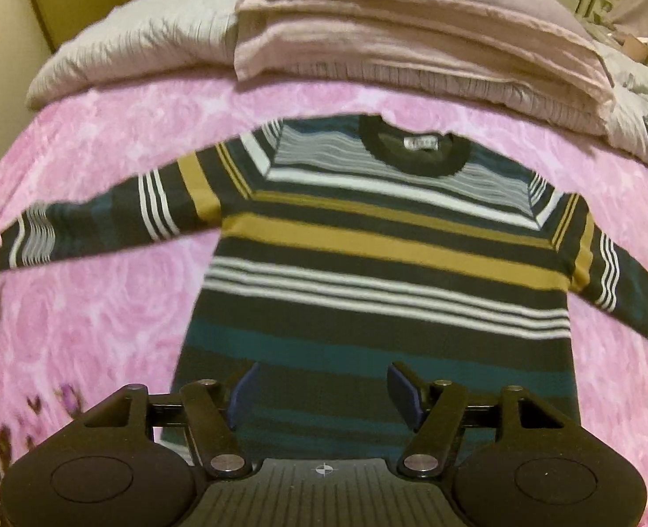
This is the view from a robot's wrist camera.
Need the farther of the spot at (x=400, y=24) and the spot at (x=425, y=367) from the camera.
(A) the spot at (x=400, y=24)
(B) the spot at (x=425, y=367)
A

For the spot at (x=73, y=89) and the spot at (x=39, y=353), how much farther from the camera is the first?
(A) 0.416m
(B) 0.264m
B

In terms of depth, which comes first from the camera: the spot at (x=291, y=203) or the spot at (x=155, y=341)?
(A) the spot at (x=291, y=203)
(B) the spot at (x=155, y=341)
B

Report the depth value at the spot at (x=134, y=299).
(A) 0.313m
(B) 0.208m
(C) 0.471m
A

